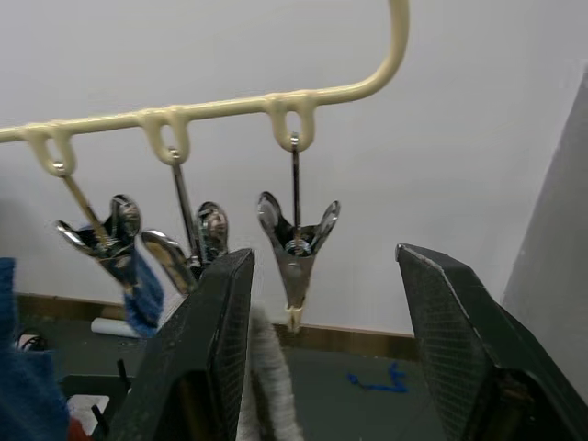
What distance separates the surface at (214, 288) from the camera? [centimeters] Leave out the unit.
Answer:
8
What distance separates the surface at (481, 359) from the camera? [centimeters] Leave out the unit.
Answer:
6
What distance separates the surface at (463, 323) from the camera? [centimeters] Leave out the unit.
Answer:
7
